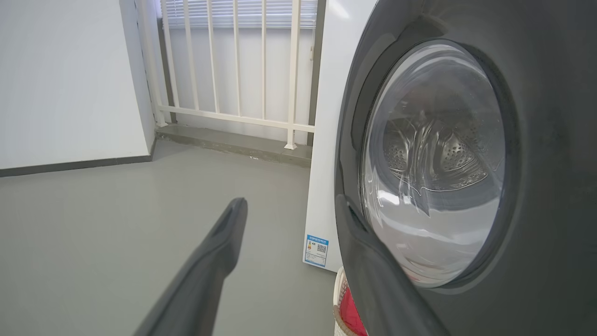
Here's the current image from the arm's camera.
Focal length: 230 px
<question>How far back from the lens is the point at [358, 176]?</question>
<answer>It's about 48 centimetres away.</answer>
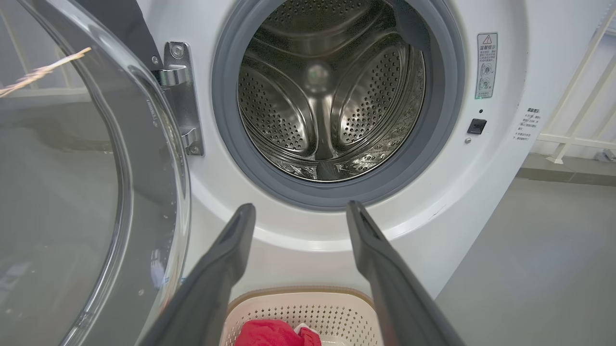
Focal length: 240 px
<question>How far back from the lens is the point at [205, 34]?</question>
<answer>It's about 24 centimetres away.</answer>
